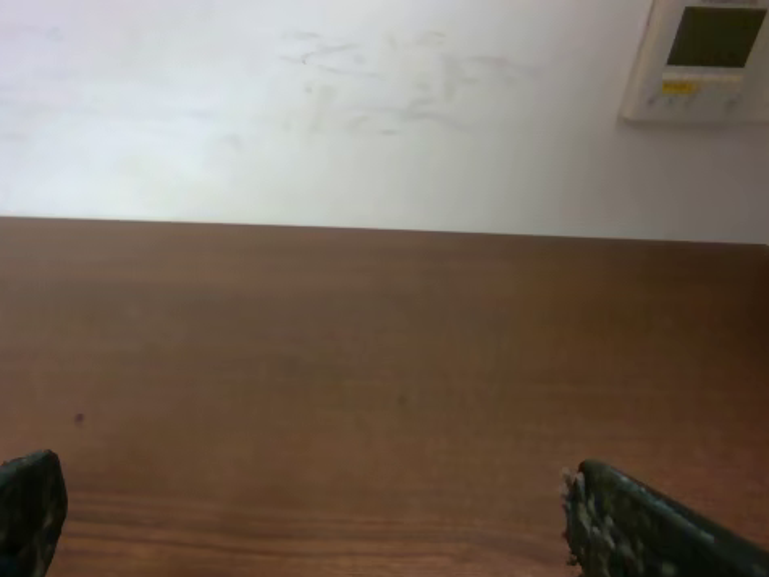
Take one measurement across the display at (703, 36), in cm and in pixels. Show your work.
True size ≈ 8.0 cm
Edges: (675, 36), (756, 38)
Size in pixels = √((756 - 675)² + (38 - 36)²) = 81 px
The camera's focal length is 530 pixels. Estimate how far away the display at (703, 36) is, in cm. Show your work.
Depth = focal length · true size / size in pixels = 530 · 8.0 / 81 = 52.3 cm
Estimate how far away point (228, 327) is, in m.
0.436
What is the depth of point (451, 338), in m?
0.435
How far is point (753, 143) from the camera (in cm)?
57.6
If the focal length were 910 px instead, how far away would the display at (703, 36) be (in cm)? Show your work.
Depth = focal length · true size / size in pixels = 910 · 8.0 / 81 = 89.9 cm
